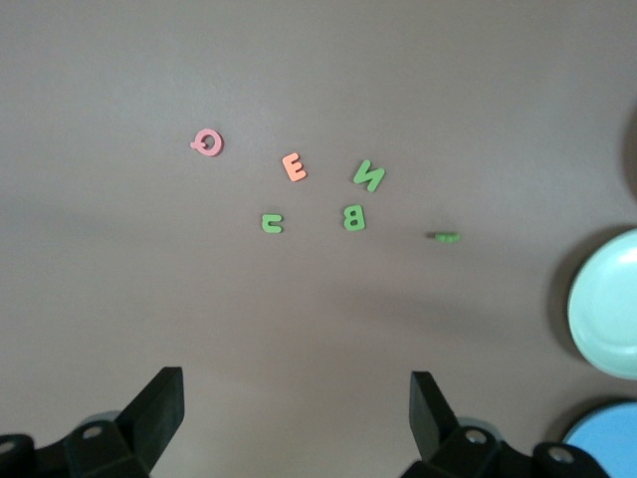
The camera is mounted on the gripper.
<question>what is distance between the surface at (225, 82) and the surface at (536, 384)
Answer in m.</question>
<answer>It's about 0.584 metres.</answer>
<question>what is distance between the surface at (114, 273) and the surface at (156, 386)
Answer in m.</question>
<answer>It's about 0.446 metres.</answer>
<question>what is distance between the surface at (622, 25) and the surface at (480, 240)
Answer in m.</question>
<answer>It's about 0.298 metres.</answer>
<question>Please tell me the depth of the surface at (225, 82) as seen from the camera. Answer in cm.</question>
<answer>47.4 centimetres, roughly.</answer>
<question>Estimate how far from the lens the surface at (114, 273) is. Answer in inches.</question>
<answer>20.5 inches.</answer>
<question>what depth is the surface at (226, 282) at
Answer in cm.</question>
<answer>Around 51.9 centimetres.</answer>
